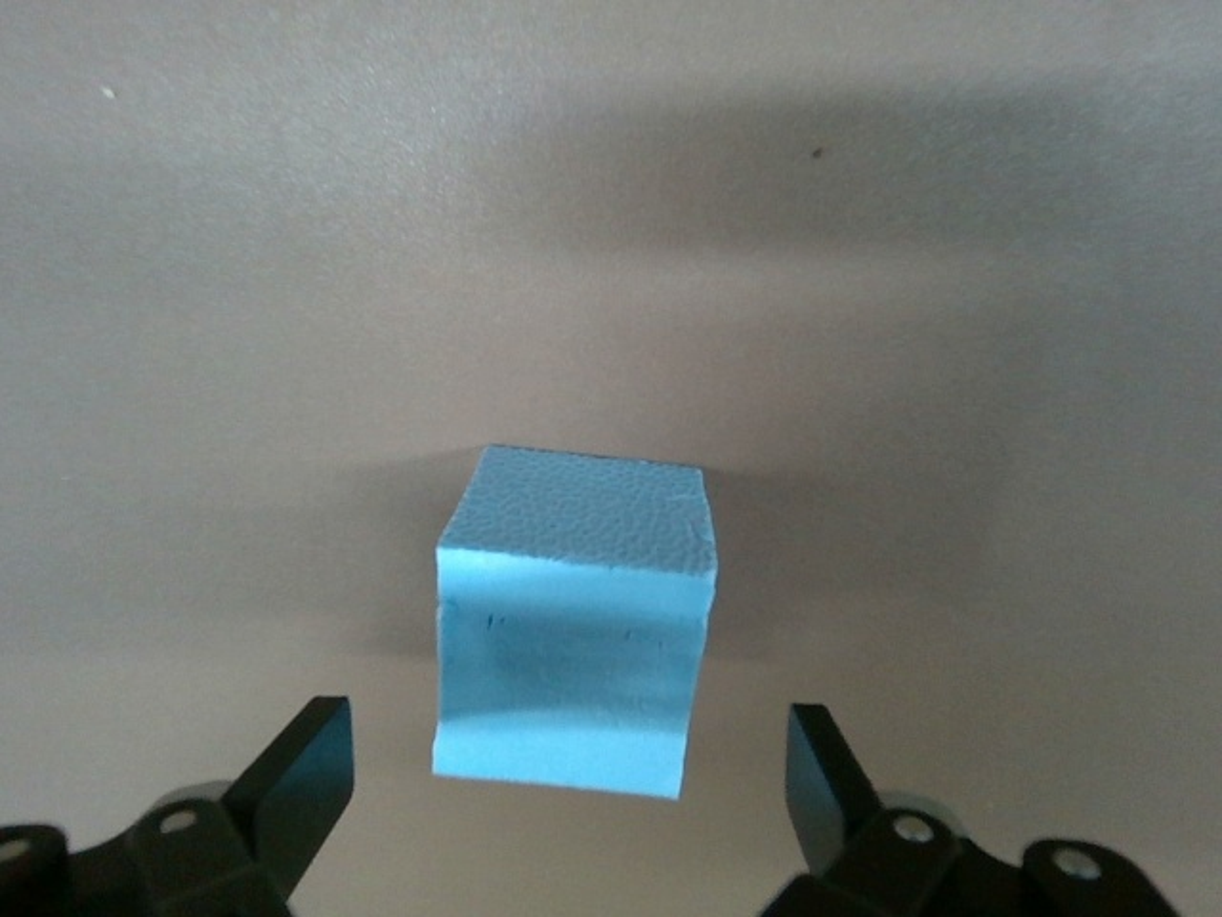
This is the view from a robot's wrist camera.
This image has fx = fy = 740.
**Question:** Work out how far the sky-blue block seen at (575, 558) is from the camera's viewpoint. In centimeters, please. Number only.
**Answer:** 14.6

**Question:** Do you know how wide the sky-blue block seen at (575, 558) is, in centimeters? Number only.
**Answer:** 5.4

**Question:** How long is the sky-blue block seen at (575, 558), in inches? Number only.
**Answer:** 3.1

